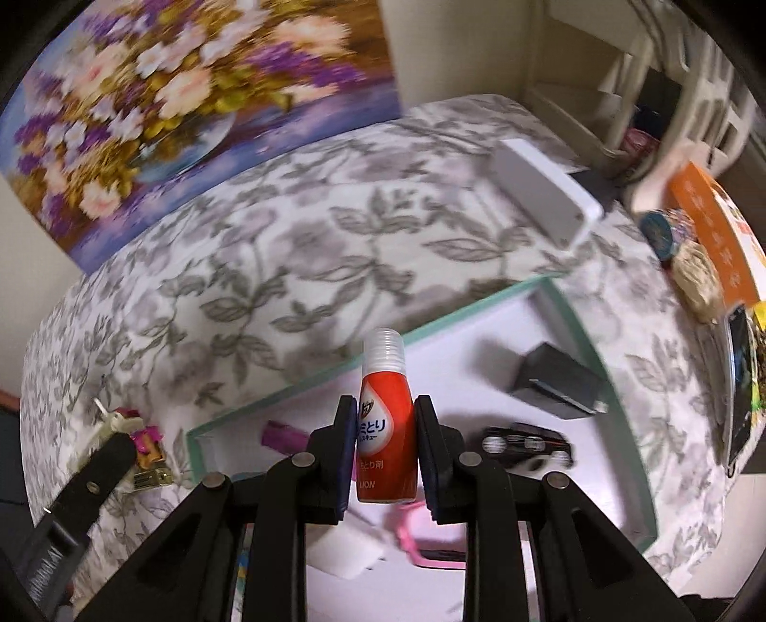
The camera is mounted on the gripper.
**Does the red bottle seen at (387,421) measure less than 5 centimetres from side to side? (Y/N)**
Y.

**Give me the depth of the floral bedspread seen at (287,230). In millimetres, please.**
Maybe 261 millimetres.

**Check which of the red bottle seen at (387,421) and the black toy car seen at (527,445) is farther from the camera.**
My answer is the black toy car.

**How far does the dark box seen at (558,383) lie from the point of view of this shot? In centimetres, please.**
Close to 14.5 centimetres.

